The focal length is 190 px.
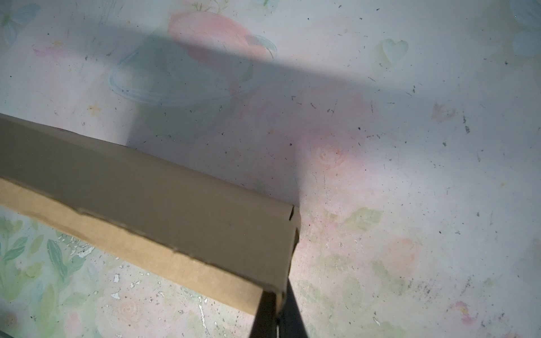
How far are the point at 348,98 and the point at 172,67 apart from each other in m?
0.275

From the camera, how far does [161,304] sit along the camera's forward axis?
284 mm

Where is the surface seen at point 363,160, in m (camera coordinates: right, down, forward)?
(0.120, -0.022, 0.261)

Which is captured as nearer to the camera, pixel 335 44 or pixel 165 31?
pixel 335 44

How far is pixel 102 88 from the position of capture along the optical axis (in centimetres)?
31.6

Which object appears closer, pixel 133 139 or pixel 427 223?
pixel 427 223

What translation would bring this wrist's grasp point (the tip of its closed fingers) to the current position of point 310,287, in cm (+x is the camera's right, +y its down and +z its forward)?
(5.0, 9.0, 16.5)

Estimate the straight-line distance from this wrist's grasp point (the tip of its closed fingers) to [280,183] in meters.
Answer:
0.183

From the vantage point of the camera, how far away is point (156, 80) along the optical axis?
30.4 cm

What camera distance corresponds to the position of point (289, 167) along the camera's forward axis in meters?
0.272

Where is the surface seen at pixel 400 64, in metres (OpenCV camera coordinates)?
(0.172, -0.145, 0.262)

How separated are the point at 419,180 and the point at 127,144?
1.422ft

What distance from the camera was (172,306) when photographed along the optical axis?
0.923 feet

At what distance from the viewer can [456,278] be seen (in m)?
0.240

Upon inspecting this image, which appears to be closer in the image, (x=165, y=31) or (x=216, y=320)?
(x=216, y=320)

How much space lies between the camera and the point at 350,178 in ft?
0.858

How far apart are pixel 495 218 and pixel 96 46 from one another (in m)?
0.637

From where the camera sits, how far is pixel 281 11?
286 millimetres

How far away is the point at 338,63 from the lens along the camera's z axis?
27.2cm

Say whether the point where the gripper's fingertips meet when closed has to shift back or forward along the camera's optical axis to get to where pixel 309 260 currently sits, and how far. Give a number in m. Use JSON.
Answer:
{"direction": "forward", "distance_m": 0.168}

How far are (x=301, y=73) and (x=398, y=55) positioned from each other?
0.439ft

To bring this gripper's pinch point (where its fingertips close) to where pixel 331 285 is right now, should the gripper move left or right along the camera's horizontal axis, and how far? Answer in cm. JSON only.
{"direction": "right", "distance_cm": 7.7}

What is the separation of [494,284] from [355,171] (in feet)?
0.689

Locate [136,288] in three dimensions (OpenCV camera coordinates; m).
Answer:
(-0.211, 0.159, 0.290)

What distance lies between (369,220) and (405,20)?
0.865ft
